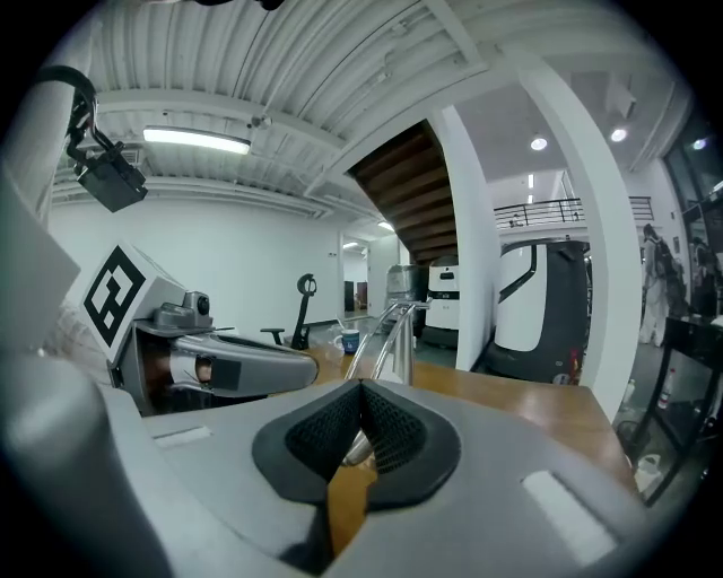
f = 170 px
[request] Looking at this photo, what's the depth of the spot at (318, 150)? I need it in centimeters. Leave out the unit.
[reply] 185.3
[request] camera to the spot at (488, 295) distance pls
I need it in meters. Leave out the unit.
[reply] 1.554
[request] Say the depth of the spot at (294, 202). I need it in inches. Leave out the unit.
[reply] 106.2
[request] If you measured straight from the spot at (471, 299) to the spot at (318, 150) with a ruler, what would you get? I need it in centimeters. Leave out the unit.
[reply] 249.4
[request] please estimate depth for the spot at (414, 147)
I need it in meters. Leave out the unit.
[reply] 1.581
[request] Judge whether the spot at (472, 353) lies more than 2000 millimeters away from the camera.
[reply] no
